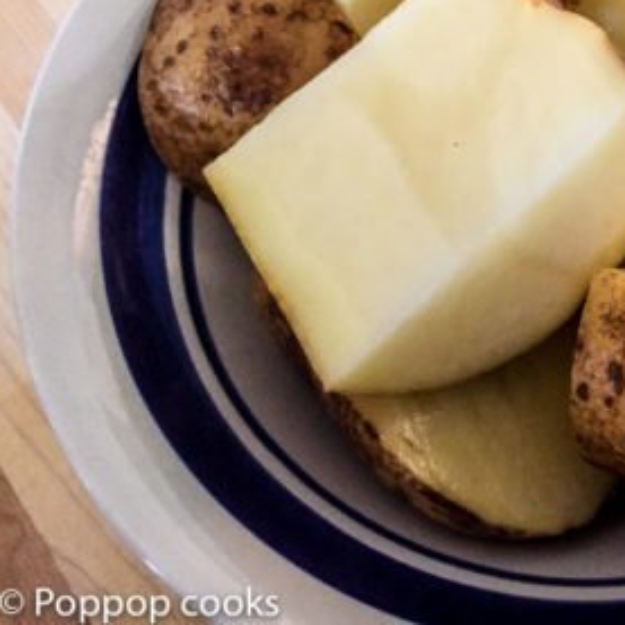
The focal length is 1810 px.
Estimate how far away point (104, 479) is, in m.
0.286
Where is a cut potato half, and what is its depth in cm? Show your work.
Pixel: (450, 179)
Edge pixels: (292, 323), (608, 39)
Size in the image = sqrt((608 - 292)^2 + (323 - 39)^2) = 425 px
Physical size: about 6.8 cm
Distance from the camera = focal length * physical size / size in the image = 1810 * 6.8 / 425 = 29.0 cm
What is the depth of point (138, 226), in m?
0.319
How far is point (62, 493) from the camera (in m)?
0.335
